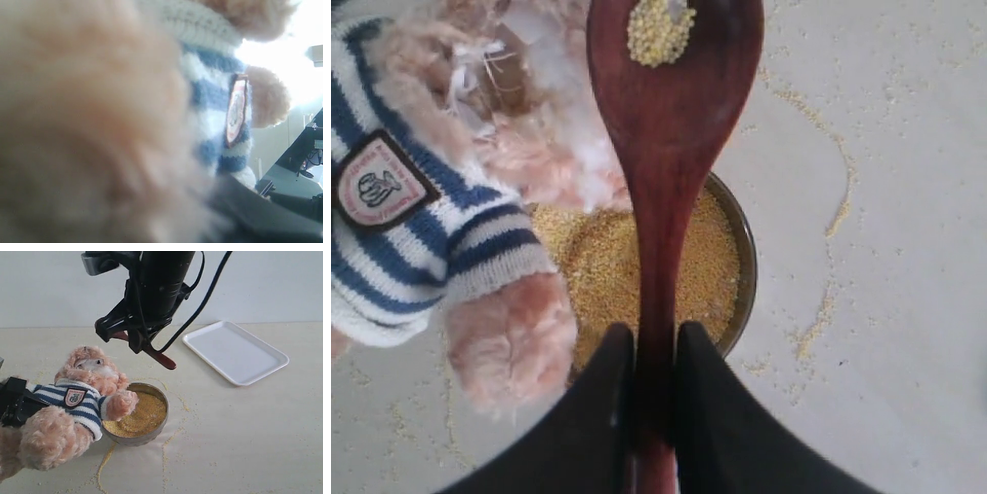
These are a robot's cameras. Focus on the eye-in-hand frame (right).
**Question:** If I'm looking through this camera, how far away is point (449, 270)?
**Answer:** About 19.3 centimeters.

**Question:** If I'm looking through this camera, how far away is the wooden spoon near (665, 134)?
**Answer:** About 10.4 centimeters.

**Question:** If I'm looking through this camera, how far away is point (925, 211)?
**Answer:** About 32.4 centimeters.

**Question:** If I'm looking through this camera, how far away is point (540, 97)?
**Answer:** About 18.6 centimeters.

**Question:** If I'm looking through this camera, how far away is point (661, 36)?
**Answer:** About 10.2 centimeters.

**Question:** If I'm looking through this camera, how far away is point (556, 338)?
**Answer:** About 18.5 centimeters.

